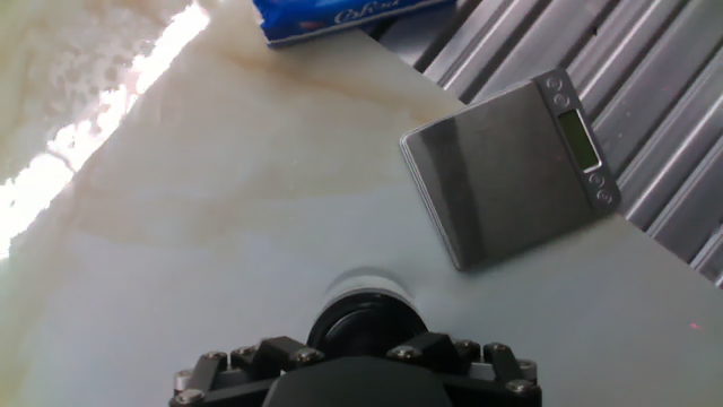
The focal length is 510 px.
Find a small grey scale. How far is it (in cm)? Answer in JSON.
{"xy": [508, 164], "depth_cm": 35.0}
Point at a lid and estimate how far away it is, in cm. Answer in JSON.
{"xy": [364, 323], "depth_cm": 24.9}
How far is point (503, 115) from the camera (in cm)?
35.1
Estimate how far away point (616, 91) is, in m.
0.369
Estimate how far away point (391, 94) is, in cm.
36.5
